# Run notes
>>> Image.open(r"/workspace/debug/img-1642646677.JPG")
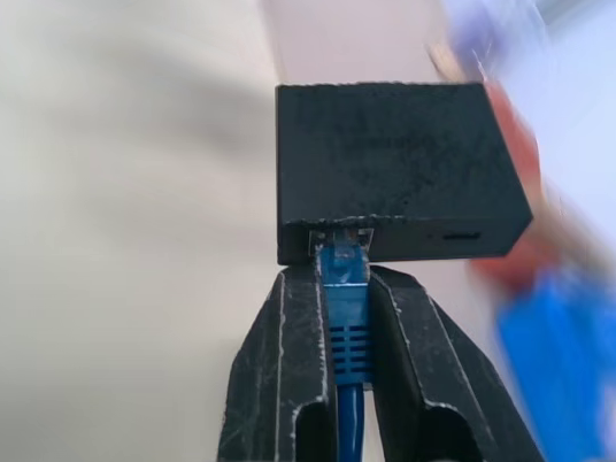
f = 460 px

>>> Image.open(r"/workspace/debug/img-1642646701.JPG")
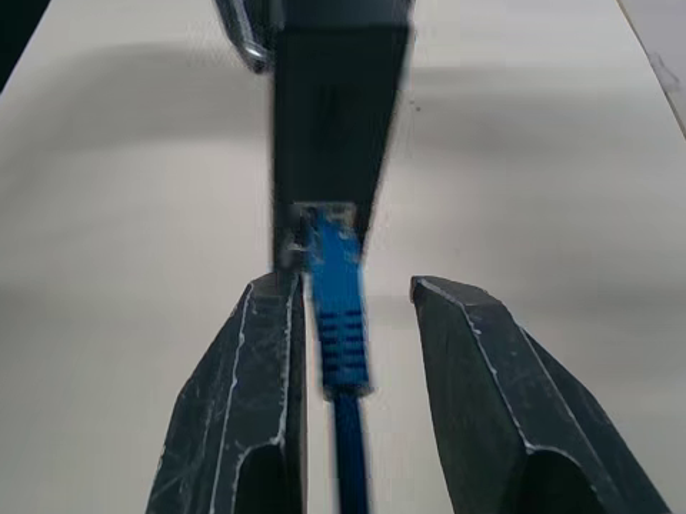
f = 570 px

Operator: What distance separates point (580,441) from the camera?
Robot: 6.3 cm
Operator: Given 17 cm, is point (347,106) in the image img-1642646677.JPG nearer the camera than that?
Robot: Yes
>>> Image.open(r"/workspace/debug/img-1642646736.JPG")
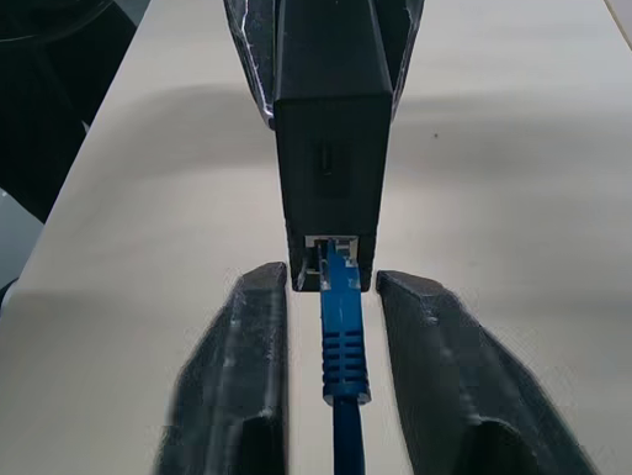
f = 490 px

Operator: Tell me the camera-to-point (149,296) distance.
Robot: 25.3 cm
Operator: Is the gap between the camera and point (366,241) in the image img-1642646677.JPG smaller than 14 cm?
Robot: Yes
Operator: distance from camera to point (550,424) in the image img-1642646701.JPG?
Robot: 6.4 cm
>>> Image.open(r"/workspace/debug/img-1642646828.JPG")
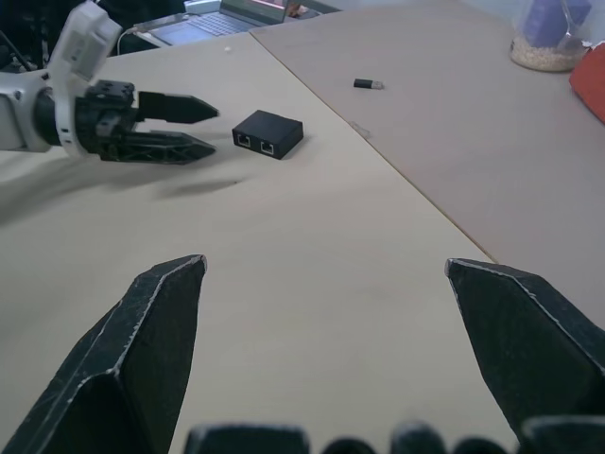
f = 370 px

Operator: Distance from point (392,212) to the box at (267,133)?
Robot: 13.9 cm
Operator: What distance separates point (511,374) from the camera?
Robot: 7.4 cm
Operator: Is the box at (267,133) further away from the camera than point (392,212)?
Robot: Yes
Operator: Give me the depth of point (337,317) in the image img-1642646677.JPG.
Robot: 8.7 cm
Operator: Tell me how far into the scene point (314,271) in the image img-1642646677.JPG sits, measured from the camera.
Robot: 9.1 cm
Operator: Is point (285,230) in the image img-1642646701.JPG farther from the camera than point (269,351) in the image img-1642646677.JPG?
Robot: Yes
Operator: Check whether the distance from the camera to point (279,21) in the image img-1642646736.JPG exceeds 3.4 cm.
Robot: Yes
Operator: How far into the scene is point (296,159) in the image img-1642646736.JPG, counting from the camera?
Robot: 8.2 cm
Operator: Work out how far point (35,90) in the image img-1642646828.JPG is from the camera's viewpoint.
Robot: 29.6 cm
